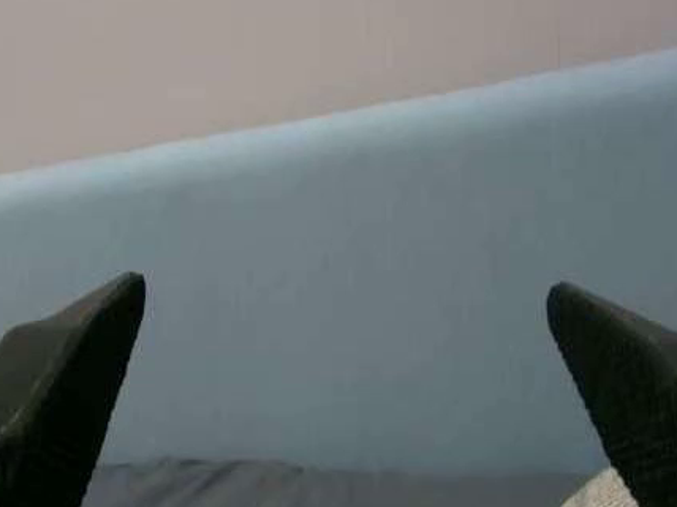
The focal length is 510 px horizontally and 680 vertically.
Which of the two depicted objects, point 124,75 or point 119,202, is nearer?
point 119,202

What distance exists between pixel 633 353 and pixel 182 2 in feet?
2.630

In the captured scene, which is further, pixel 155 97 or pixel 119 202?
pixel 155 97

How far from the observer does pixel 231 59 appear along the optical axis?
788 millimetres

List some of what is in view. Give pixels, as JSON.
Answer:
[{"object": "backrest", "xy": [339, 311]}]

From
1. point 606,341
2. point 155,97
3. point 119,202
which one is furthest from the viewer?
point 155,97

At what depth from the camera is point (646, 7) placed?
70.4 cm

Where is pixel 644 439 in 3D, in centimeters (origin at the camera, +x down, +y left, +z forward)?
(2.6, -5.7, 9.8)

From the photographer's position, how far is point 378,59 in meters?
0.762

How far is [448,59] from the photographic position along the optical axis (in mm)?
751

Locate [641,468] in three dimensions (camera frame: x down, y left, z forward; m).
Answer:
(0.031, -0.057, 0.099)

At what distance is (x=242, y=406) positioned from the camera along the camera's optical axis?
684mm

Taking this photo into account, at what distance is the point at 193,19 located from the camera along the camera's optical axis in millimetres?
786

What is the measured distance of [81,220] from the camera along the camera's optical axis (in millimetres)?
596

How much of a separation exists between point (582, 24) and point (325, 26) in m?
0.347

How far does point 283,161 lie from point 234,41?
26.1cm

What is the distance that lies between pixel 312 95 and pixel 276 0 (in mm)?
114

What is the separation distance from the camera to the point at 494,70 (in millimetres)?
749
